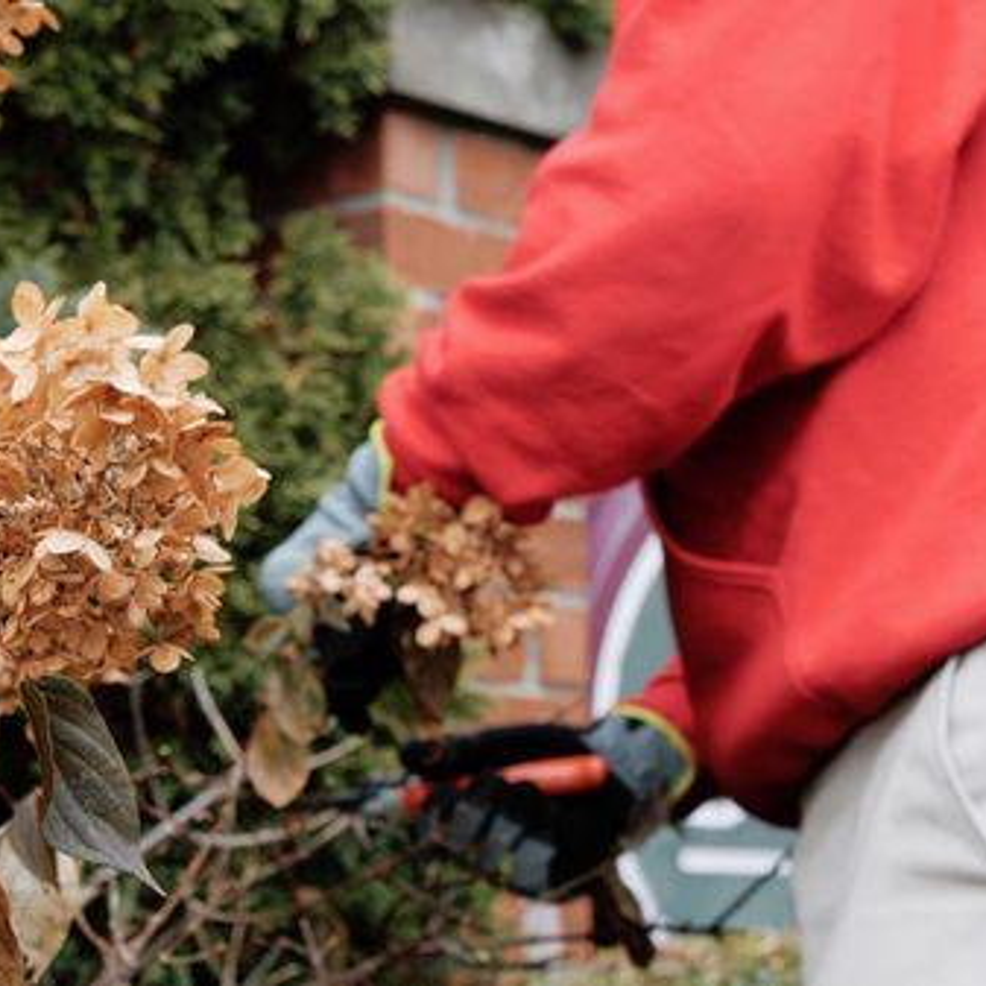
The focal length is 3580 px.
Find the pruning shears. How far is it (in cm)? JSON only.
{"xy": [545, 779], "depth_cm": 196.3}
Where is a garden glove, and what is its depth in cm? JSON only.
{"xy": [296, 554], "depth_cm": 187.3}
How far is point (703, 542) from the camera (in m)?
1.84
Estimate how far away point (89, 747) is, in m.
1.33
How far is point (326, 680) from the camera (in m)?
1.86
